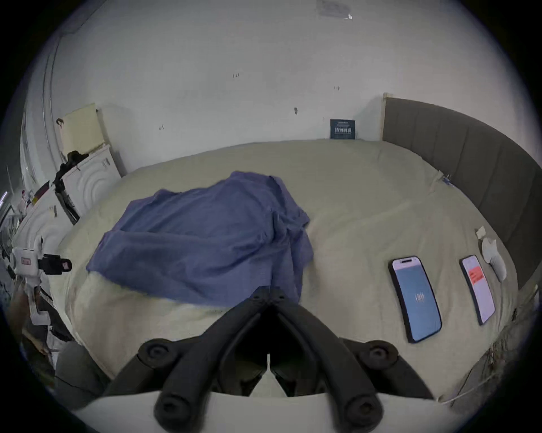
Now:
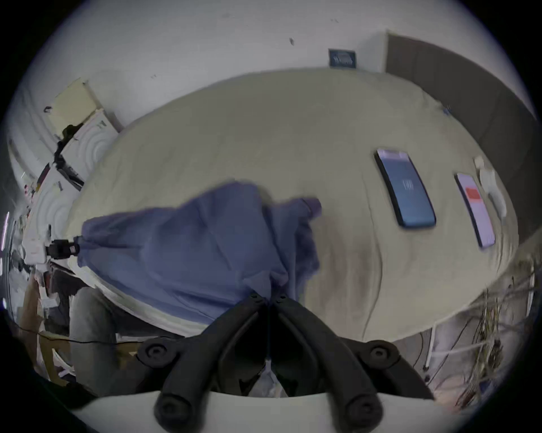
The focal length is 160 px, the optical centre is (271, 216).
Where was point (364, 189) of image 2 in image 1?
[387, 330]
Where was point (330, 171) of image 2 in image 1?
[359, 314]
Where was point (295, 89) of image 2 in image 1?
[318, 186]
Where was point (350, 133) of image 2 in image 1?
[378, 259]
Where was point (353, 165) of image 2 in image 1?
[380, 304]
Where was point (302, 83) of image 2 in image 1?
[323, 176]
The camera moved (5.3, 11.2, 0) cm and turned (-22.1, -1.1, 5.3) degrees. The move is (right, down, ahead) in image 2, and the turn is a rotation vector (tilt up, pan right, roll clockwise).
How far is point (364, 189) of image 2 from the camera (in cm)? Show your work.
Same point in image 1: (387, 330)
Lens distortion: too large to triangulate
Depth ≈ 18.7 cm
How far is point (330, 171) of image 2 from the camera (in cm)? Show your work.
Same point in image 1: (359, 314)
Lens distortion: too large to triangulate
Depth ≈ 20.9 cm
